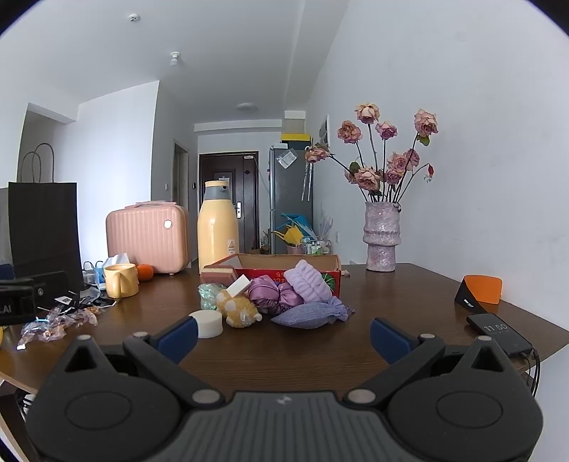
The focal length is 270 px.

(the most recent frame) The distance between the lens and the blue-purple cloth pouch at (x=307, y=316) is 43 centimeters.
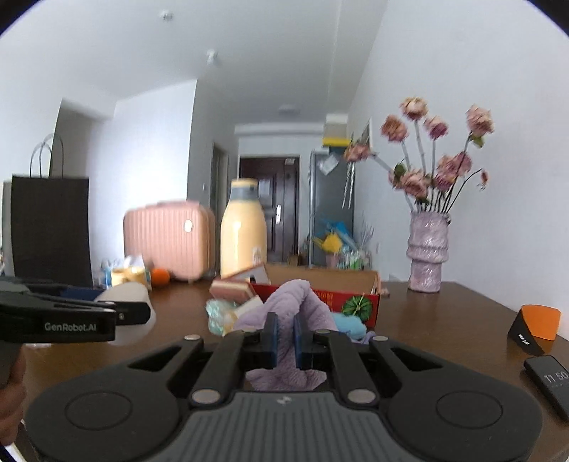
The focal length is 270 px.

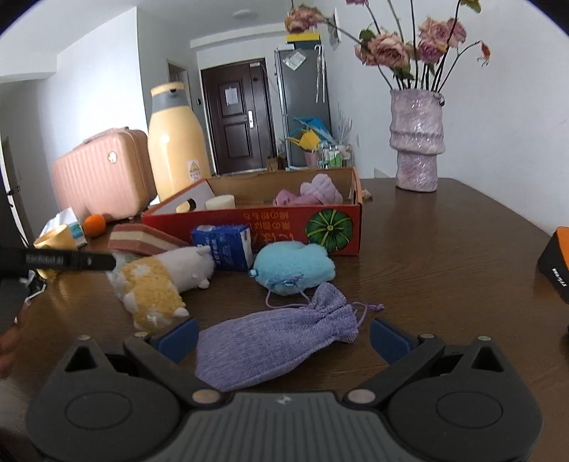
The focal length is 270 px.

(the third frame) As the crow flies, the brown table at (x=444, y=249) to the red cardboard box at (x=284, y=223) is 23 centimeters.
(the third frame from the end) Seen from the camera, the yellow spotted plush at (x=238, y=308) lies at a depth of 45 centimeters.
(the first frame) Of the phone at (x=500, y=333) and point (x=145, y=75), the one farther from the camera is point (x=145, y=75).
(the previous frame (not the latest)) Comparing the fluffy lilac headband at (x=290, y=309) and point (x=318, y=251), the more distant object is point (x=318, y=251).
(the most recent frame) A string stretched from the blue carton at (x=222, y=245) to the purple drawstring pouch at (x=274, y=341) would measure 17 centimeters.
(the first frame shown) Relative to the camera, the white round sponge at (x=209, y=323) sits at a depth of 42 centimeters.
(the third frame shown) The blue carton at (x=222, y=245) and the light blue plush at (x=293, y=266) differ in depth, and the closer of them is the light blue plush.
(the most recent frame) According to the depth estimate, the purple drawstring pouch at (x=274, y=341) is 18 centimeters from the camera.
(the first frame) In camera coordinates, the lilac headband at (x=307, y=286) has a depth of 49 centimeters.
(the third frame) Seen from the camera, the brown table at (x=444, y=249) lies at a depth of 33 centimeters.
